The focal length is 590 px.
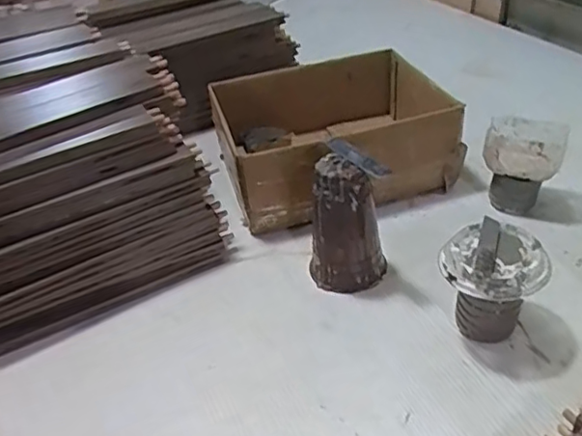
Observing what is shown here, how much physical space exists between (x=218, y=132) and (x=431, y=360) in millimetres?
525

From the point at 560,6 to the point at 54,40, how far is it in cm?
109.4

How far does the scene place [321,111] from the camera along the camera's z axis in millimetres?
999

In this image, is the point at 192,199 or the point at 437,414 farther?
the point at 192,199

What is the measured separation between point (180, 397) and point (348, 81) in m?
0.59

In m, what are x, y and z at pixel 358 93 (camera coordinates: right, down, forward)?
(0.114, -0.211, 1.004)

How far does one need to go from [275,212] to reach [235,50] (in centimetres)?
36.3

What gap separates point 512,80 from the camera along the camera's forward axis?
1129mm

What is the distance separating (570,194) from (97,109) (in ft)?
2.13

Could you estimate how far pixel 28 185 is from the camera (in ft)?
2.12

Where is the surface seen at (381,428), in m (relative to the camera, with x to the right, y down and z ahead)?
(0.087, 0.201, 0.567)

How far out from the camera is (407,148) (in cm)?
79.2

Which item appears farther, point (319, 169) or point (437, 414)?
point (319, 169)

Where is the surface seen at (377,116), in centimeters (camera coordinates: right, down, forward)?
(15.2, -17.9, 104.3)

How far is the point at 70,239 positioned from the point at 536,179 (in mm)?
580

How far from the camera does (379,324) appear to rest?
68.0cm

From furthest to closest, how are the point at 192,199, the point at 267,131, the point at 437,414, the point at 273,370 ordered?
the point at 267,131, the point at 192,199, the point at 273,370, the point at 437,414

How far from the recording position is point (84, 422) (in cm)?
60.3

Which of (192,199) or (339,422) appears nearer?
(339,422)

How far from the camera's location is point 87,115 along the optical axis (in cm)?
68.7

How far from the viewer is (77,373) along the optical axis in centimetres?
65.2

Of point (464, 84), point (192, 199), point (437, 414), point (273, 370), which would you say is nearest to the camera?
point (437, 414)

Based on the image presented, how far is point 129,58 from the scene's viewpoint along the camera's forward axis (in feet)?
2.71
